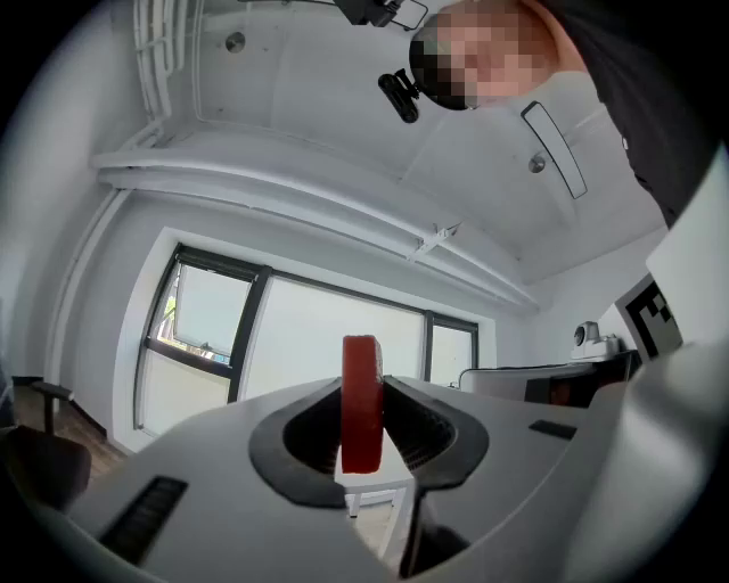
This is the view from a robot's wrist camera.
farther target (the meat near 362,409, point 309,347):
point 309,347
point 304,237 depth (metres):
1.22
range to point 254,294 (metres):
1.21
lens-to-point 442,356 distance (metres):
1.75
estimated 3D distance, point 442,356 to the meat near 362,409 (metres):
2.01
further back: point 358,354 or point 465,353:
point 465,353
